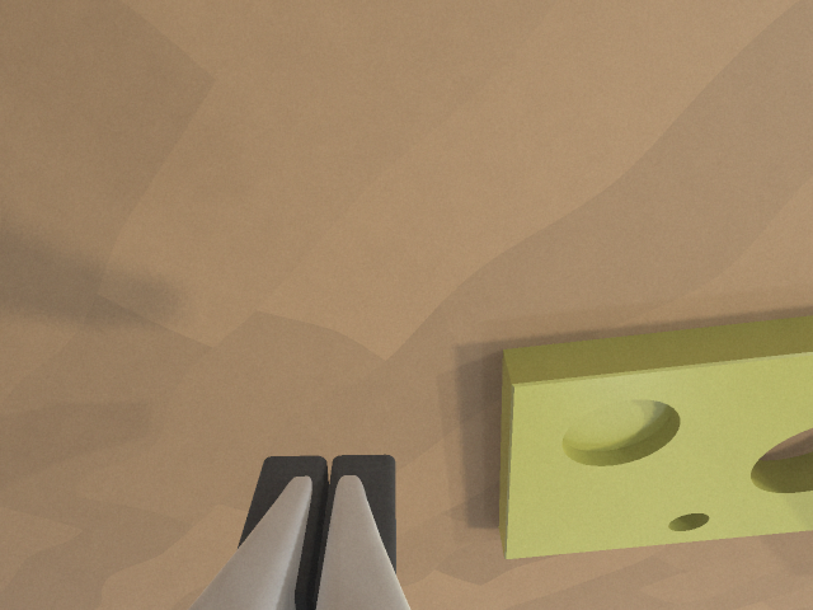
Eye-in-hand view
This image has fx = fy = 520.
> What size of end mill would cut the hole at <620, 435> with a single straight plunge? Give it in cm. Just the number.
3
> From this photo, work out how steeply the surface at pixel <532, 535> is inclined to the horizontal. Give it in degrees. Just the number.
0
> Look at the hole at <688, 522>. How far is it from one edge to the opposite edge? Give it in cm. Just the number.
1
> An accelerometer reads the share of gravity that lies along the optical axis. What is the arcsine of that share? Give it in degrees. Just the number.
48
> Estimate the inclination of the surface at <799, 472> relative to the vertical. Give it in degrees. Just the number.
0
